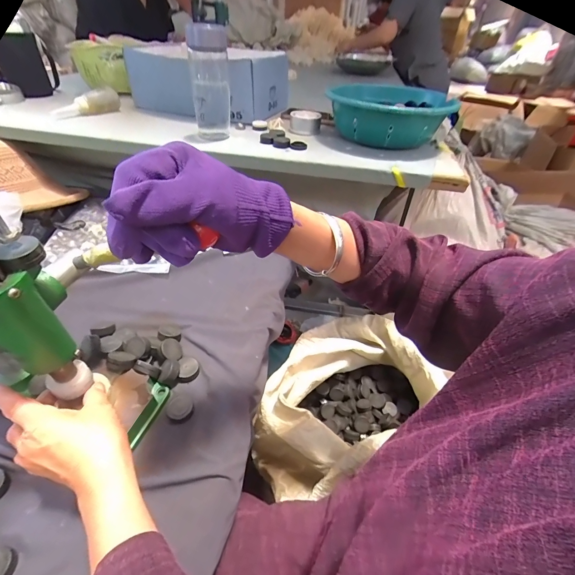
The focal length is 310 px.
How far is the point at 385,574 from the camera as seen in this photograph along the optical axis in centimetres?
21.5

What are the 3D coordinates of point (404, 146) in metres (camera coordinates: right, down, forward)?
(0.232, -0.279, 0.616)

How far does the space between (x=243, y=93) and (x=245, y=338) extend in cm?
54.3

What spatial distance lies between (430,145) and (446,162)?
0.310ft

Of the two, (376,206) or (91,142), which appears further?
(376,206)

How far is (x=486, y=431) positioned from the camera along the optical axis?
0.197 meters

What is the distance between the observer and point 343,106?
594 mm

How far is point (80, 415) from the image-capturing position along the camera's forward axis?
0.957 ft

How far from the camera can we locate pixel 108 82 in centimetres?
83.8

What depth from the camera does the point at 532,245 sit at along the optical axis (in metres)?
0.885

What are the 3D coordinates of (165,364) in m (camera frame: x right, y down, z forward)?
(-0.168, 0.105, 0.425)

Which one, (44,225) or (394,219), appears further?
(394,219)

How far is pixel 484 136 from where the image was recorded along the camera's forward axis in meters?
2.248

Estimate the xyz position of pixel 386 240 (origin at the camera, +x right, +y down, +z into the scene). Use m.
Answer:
(0.098, -0.047, 0.308)

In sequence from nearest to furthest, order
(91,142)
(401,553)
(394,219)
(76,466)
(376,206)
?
(401,553) < (76,466) < (91,142) < (376,206) < (394,219)

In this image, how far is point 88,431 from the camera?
11.12 inches

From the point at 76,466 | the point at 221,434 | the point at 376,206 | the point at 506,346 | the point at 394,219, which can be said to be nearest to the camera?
the point at 506,346

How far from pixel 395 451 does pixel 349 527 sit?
0.087 metres

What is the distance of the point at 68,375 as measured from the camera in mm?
322

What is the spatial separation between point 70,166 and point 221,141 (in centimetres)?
48.8

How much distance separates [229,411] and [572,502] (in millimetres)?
333

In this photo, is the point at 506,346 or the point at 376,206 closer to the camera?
the point at 506,346

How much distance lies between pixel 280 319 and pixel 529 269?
0.387 metres
